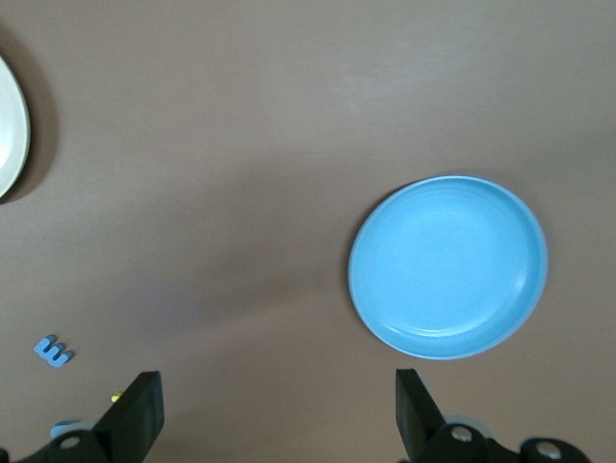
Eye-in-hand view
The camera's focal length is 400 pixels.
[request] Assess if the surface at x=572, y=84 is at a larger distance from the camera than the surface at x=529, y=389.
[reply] no
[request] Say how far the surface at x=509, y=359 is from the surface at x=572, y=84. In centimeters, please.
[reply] 29.4cm
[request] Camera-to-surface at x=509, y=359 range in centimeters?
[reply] 44.6cm
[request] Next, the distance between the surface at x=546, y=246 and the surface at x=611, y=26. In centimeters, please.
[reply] 21.2cm
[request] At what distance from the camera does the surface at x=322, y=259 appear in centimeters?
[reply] 42.5cm
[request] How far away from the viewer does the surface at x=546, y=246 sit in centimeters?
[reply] 41.4cm
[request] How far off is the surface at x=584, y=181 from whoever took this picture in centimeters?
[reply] 39.7cm
